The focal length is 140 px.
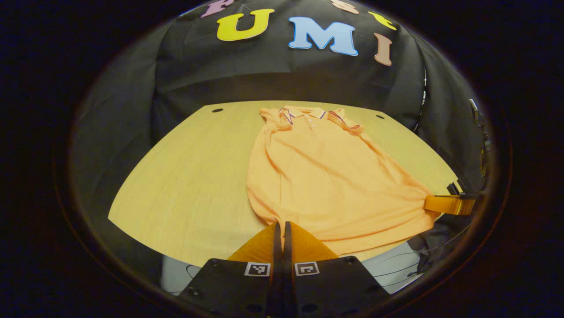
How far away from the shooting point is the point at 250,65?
0.562 meters

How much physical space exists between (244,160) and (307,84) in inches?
24.79

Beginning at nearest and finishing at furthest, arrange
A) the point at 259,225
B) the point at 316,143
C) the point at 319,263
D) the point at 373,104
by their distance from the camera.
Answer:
the point at 319,263 < the point at 259,225 < the point at 316,143 < the point at 373,104

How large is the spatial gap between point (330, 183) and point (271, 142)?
187 millimetres

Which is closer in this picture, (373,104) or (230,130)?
(230,130)

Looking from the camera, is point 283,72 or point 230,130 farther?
point 283,72

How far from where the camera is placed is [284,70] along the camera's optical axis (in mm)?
589

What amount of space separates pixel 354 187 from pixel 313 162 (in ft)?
0.344

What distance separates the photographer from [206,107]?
2.156ft

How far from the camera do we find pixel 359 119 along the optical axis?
54.9 centimetres

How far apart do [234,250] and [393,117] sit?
1.187 m

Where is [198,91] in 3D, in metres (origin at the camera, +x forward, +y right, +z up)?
(0.648, -0.518, 0.494)

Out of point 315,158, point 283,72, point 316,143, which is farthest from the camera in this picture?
point 283,72

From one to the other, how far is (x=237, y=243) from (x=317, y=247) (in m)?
0.117

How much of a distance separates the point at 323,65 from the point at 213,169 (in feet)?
2.493

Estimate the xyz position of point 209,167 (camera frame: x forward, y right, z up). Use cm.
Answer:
(27.7, -15.8, -1.1)

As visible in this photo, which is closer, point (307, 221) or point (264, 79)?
point (307, 221)

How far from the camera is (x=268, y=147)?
1.072 ft

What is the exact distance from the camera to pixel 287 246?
0.094m

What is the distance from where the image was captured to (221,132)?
0.405 metres

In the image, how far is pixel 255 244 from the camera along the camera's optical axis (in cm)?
9.7

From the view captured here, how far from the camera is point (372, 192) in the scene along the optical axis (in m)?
0.223

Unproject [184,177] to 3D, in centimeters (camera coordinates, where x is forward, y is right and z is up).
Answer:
(24.7, -20.7, -3.5)
